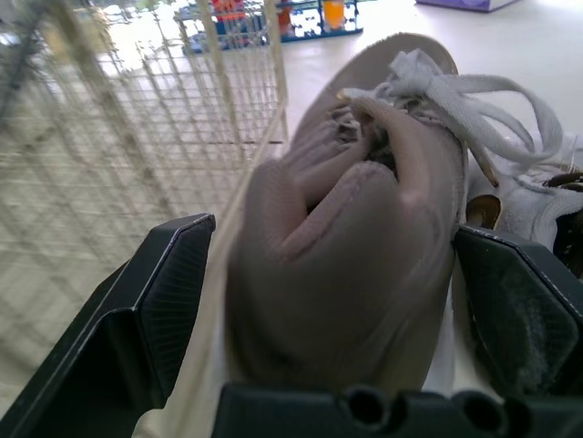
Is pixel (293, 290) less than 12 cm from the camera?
Yes.
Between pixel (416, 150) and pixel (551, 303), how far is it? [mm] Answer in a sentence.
The 3D distance between pixel (551, 303) and pixel (416, 150) comes to 47 mm.
